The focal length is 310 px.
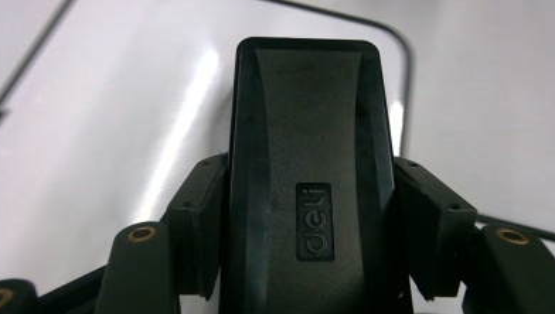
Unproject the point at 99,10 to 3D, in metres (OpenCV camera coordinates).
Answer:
(-0.085, -0.070, 0.147)

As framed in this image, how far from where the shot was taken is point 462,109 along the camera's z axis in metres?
0.139

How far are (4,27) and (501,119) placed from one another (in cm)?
23.5

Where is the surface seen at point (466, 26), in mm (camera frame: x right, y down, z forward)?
(99, -68, 159)

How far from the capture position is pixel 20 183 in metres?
0.116

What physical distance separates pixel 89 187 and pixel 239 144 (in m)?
0.070

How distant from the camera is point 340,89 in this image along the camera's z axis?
0.091m

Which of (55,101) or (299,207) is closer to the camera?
(299,207)

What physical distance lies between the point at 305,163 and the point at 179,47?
0.309ft

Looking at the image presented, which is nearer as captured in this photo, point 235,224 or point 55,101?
point 235,224

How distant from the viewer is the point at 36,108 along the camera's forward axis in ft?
0.418

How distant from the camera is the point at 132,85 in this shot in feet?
0.436

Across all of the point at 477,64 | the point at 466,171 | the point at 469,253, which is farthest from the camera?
the point at 477,64

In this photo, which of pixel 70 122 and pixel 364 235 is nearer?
pixel 364 235

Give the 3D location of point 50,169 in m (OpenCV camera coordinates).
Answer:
(-0.088, 0.005, 0.118)

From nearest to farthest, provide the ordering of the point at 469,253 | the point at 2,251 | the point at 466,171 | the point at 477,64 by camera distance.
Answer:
1. the point at 469,253
2. the point at 2,251
3. the point at 466,171
4. the point at 477,64

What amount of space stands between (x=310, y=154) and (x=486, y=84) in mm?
115

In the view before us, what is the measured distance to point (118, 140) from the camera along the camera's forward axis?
12.3 centimetres

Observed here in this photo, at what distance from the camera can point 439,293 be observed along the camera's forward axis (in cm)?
6.8

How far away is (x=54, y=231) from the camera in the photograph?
11.0 cm

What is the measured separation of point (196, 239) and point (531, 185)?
0.138 meters

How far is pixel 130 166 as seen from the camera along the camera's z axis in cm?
12.0

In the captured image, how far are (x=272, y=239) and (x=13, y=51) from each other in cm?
15.3
